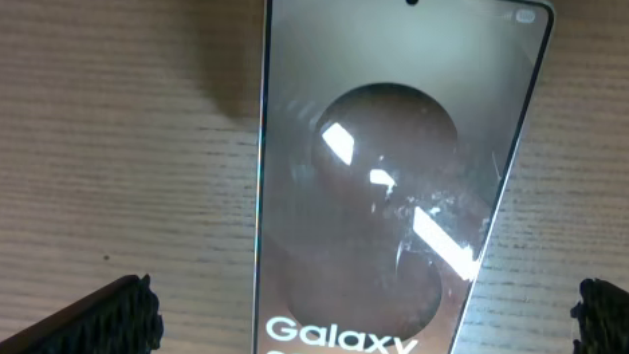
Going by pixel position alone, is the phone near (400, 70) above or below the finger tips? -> Above.
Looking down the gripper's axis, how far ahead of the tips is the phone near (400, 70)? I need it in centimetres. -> 5.1cm.
